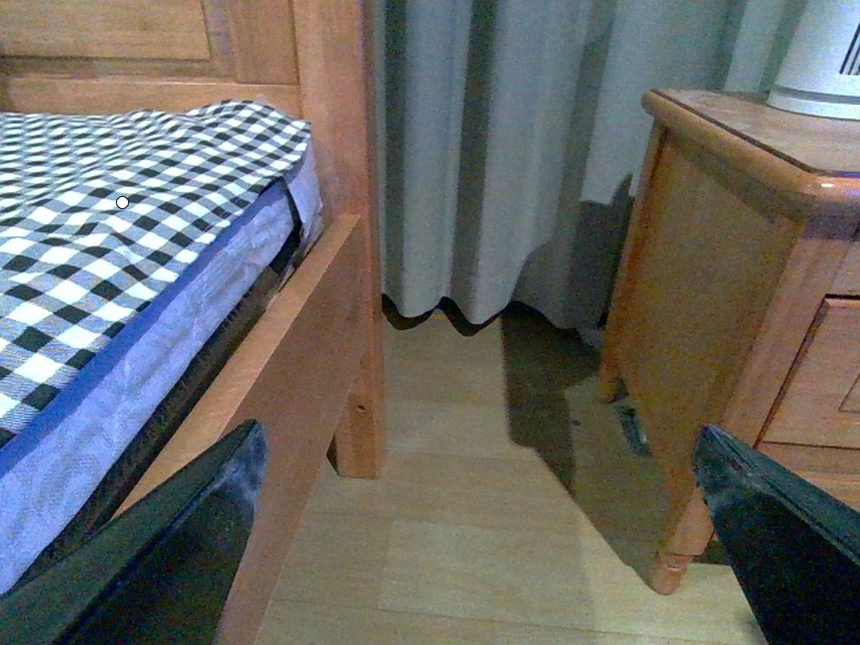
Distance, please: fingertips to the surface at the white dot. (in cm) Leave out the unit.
26.1
